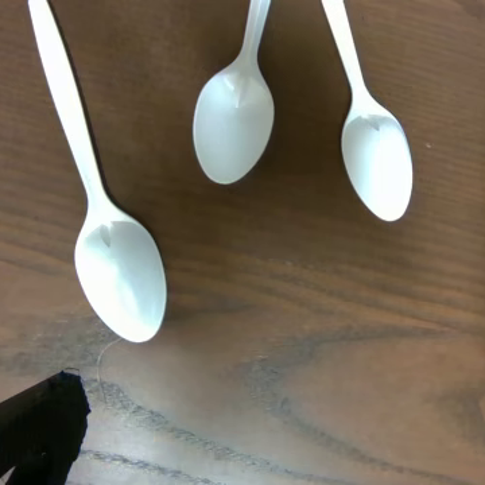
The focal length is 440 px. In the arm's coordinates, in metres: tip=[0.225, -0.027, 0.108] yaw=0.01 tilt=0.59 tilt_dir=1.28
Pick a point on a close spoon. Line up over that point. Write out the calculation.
Close spoon: pixel (116, 255)
Where the gripper would land: (235, 337)
Gap right in the picture ≈ -0.056 m
Gap up in the picture ≈ 0.039 m
Picture right, in the arm's axes = (cos(yaw), sin(yaw)) = (cos(0.01), sin(0.01)) = (1.000, 0.010)
Picture up, in the arm's axes = (-sin(yaw), cos(yaw)) = (-0.010, 1.000)
Move = gap right · picture right + gap up · picture up = -0.056 · (1.000, 0.010) + 0.039 · (-0.010, 1.000) = (-0.056, 0.038) m
Target = tip + move = (0.225, -0.027) + (-0.056, 0.038) = (0.169, 0.011) m
Distance to move = √((-0.056)² + 0.038²) = 0.068 m
Lined up before the move (within 0.02 m)? 0.068 ≥ 0.02, so no
